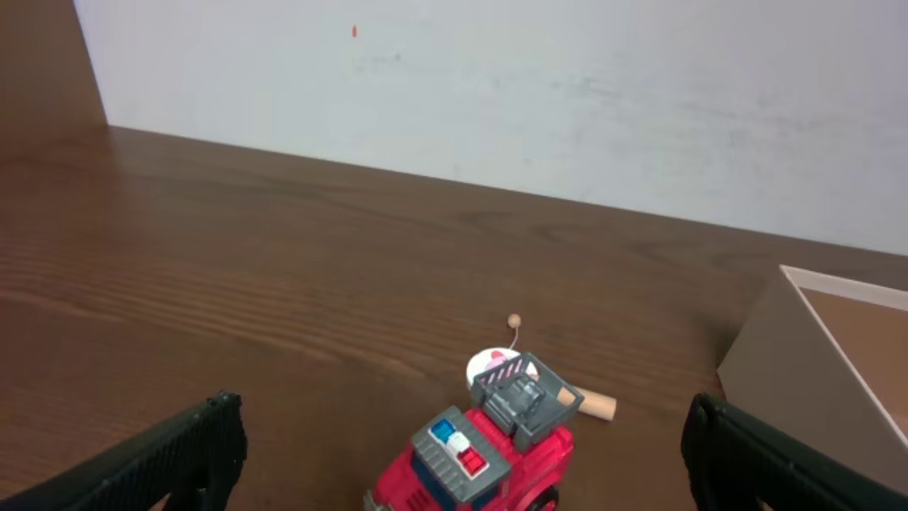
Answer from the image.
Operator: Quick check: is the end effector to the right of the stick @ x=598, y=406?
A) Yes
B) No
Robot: B) No
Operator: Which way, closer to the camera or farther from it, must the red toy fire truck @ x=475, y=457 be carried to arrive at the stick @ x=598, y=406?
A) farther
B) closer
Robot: A) farther
